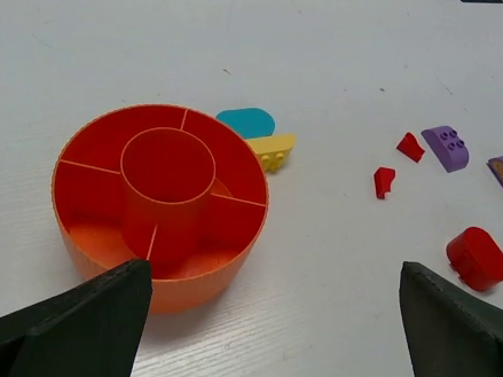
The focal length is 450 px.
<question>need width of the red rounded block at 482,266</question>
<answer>around 4.9 cm</answer>
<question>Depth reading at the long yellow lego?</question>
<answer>around 44.2 cm</answer>
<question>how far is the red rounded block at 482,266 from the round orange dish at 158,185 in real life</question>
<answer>around 32.2 cm</answer>
